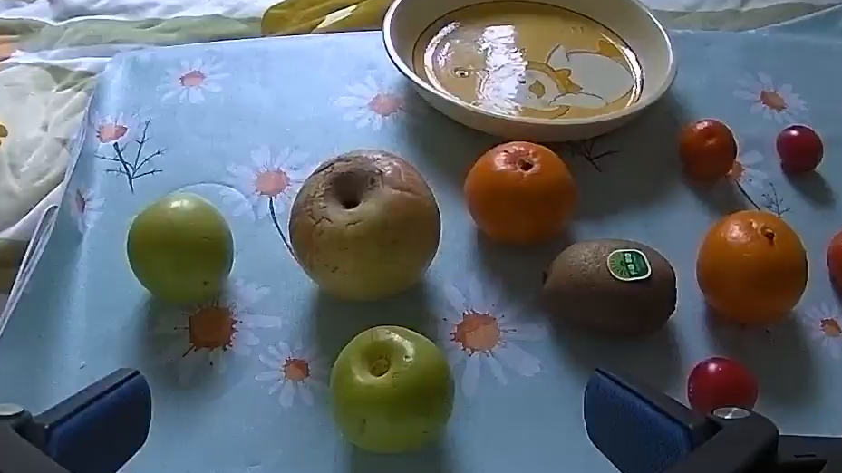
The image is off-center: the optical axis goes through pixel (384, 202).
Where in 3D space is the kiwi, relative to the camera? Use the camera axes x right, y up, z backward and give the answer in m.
[0.102, -0.034, -0.301]
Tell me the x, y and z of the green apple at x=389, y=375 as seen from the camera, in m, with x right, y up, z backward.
[0.009, -0.061, -0.260]
